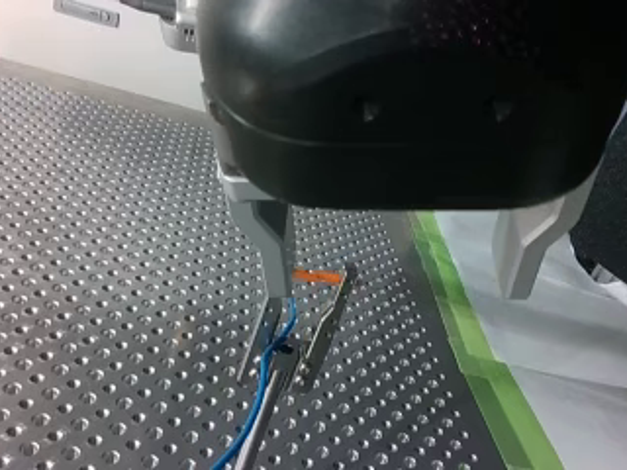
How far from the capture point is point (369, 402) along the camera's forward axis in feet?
1.37

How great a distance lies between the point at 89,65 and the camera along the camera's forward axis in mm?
1176

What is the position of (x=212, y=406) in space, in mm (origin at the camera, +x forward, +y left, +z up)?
(374, 63, -107)

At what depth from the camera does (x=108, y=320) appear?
416 millimetres

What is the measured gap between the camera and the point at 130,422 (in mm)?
346

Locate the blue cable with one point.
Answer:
[265, 373]

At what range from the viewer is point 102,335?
402 mm

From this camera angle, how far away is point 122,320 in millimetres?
420

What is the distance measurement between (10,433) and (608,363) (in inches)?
20.60

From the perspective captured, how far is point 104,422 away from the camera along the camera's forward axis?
342 mm

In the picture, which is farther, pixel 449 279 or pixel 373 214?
pixel 373 214

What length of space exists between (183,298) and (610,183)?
0.66 meters

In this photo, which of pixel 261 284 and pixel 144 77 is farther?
pixel 144 77

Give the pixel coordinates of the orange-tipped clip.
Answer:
(316, 277)

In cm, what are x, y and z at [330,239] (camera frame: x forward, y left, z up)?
(62.2, -1.7, -0.5)

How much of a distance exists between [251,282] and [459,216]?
1.281 feet

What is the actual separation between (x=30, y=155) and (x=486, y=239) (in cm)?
53.0

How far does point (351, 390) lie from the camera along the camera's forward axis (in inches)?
16.63

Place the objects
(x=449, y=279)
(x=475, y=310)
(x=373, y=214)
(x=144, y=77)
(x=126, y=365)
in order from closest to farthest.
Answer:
(x=126, y=365) → (x=475, y=310) → (x=449, y=279) → (x=373, y=214) → (x=144, y=77)
